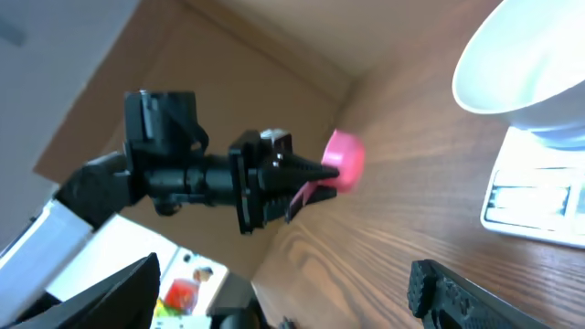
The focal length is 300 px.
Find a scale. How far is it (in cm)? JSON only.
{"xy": [533, 209], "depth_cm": 25.7}
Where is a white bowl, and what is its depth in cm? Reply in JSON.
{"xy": [518, 85], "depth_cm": 29.8}
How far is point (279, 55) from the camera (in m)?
1.021
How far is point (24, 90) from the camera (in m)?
2.003
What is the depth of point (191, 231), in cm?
94.6
